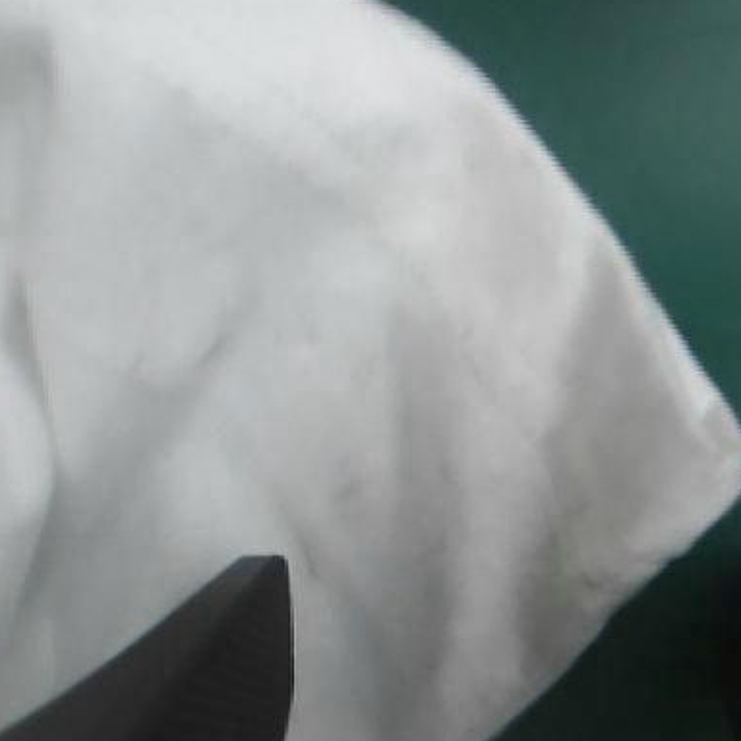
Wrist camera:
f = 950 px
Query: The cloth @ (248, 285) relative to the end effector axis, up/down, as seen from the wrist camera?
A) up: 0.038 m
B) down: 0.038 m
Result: A)
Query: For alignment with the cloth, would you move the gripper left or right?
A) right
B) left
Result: B)
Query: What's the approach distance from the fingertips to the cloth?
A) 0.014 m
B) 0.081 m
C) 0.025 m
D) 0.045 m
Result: C)
